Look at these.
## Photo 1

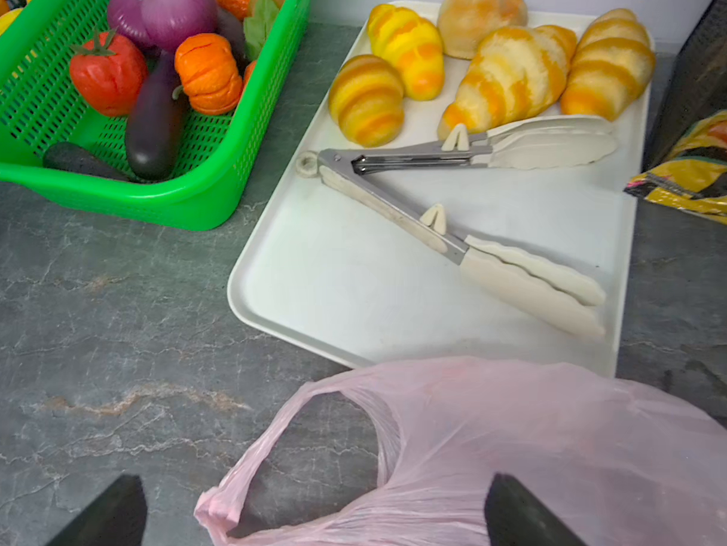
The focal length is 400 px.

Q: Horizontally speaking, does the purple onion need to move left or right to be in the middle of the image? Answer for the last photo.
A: right
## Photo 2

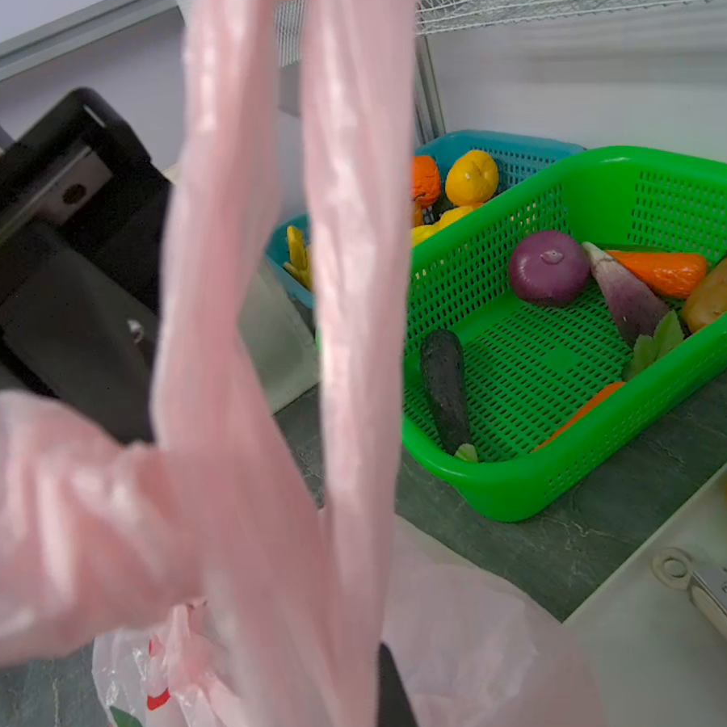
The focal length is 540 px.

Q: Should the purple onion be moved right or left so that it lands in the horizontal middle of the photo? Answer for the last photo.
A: left
